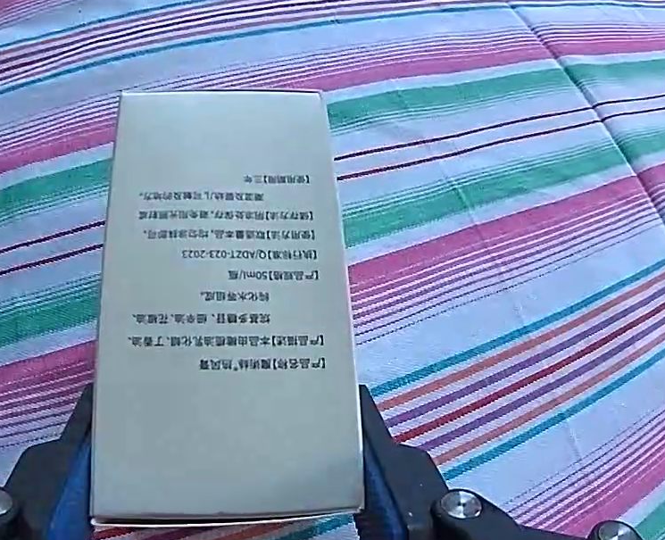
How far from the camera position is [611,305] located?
18.2 cm

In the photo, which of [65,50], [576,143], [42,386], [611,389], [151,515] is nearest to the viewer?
[151,515]

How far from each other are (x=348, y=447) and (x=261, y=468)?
16 millimetres

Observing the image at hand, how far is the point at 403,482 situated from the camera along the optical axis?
0.090 meters

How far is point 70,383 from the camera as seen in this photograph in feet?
0.453

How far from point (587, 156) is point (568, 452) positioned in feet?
0.406

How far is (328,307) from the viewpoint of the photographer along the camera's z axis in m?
0.108

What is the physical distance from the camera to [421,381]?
0.513 ft

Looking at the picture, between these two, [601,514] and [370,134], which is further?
[370,134]

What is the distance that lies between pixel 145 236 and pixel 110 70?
0.121m

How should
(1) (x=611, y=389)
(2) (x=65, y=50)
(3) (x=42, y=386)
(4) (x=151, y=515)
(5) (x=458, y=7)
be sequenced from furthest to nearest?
(5) (x=458, y=7) > (2) (x=65, y=50) > (1) (x=611, y=389) > (3) (x=42, y=386) > (4) (x=151, y=515)

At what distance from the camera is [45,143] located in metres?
0.171

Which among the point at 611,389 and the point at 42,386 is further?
the point at 611,389

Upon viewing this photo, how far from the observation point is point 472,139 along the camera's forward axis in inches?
8.06

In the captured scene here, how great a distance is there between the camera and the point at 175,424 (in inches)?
3.68

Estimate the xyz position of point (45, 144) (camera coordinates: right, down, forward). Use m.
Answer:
(-0.100, -0.045, 0.170)

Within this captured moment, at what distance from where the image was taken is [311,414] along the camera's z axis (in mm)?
99

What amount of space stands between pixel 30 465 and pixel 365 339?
10.2 cm

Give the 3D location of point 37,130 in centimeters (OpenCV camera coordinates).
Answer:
(-10.5, -5.1, 17.3)

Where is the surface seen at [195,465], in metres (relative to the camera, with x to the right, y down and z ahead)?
(-0.023, 0.035, 0.091)

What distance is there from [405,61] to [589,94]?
0.095m

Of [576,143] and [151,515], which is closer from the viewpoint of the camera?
[151,515]

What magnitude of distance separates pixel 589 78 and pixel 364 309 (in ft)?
0.578
